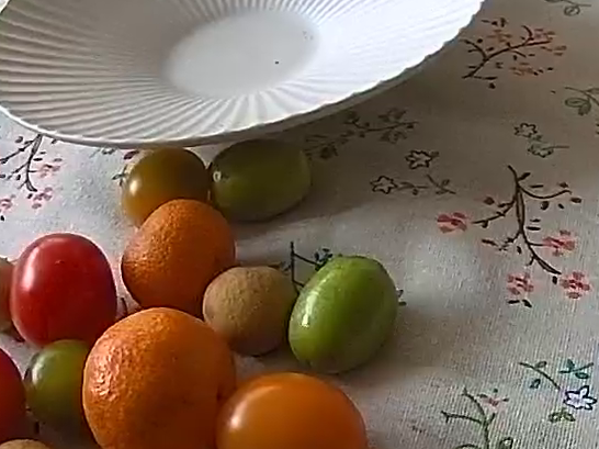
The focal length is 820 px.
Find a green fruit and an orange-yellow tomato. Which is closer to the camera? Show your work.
Green fruit: at (345, 314), depth ~ 22.2 cm
Orange-yellow tomato: at (290, 428), depth ~ 19.7 cm
Depths: 19.7 < 22.2
Answer: orange-yellow tomato
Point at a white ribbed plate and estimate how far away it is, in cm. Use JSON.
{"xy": [216, 17], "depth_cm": 35.1}
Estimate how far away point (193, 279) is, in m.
0.236
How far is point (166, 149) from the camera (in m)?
0.268
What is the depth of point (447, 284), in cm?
24.8
